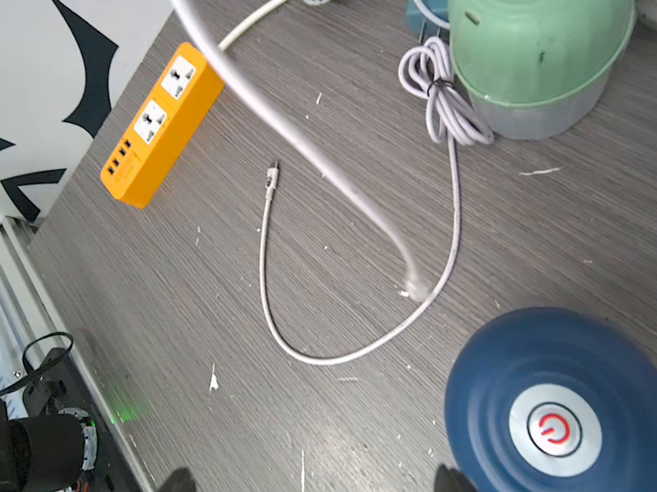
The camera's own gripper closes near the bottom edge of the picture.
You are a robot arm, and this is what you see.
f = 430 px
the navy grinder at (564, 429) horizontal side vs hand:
right
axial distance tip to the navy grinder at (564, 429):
4.7 centimetres
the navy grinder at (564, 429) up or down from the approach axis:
down
